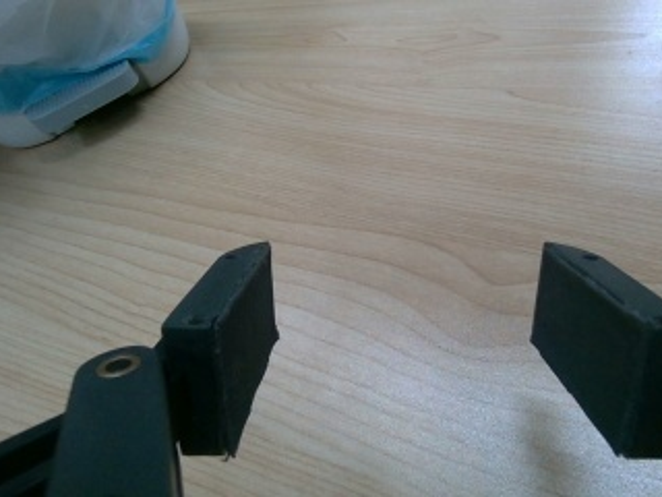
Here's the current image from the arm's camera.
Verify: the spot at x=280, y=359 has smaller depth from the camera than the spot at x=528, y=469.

No

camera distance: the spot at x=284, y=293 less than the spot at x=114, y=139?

Yes

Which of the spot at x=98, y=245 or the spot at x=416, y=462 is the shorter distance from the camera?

The spot at x=416, y=462

